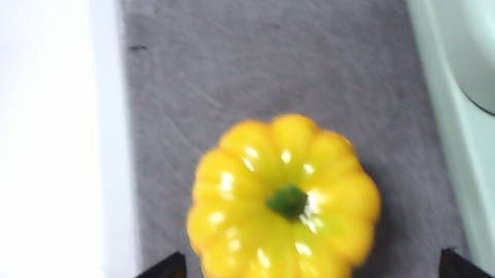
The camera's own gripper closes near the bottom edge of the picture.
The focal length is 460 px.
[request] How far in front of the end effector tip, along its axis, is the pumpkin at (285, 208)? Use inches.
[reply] 1.9 inches.
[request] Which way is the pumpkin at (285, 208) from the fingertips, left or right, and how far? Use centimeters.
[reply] 1.1 centimeters left.
